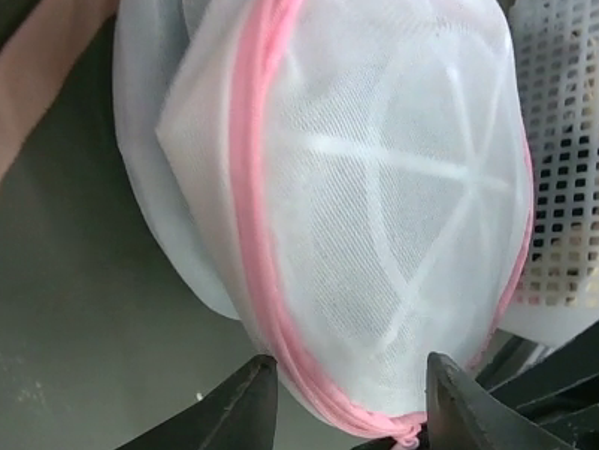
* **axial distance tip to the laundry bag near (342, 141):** 4.7 cm.
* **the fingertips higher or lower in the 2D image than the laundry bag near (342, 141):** Lower.
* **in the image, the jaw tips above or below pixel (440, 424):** Above.
